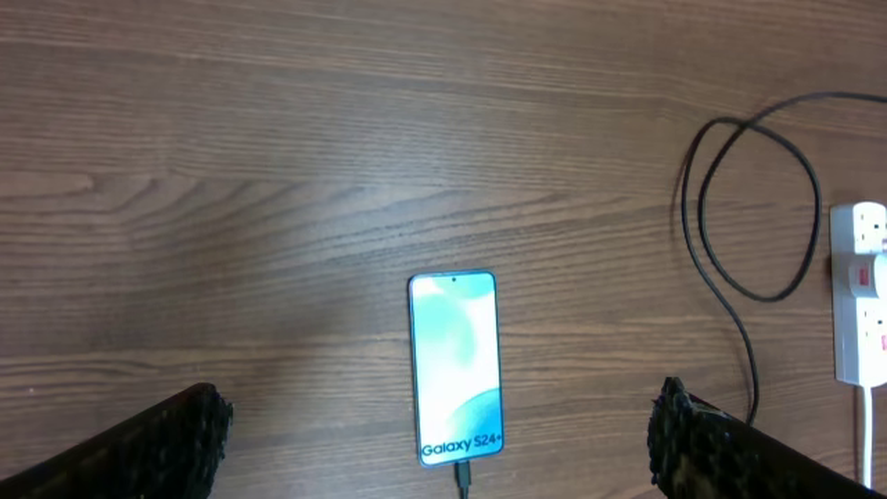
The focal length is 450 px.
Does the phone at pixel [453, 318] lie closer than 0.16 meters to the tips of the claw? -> No.
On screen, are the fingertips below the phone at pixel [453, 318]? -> Yes.
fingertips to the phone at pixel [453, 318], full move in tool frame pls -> Right: 0.008 meters / down: 0.143 meters / forward: 0.241 meters.
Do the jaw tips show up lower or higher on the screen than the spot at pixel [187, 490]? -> Higher.
